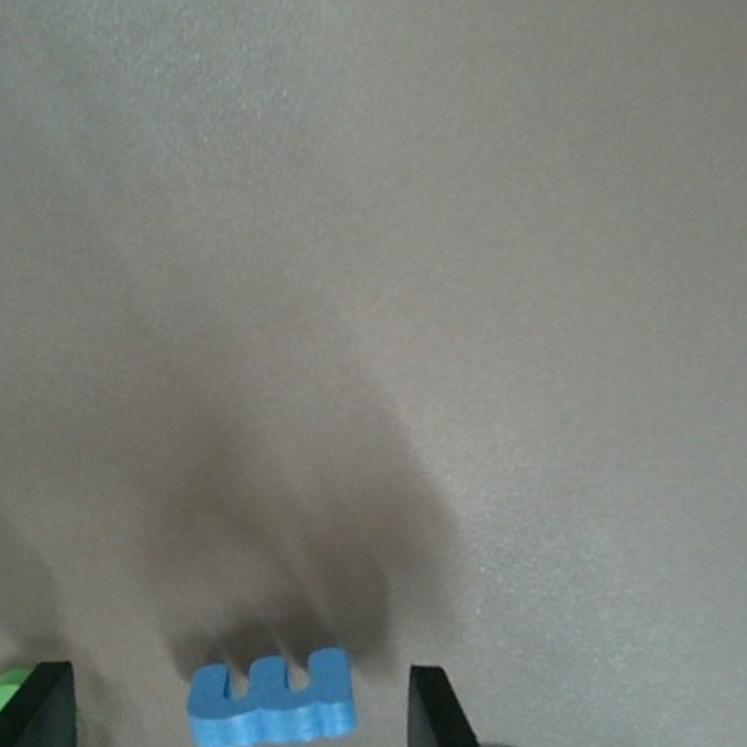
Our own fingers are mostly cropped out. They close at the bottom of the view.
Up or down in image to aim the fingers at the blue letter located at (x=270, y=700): up
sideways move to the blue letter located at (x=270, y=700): right 0.7 centimetres
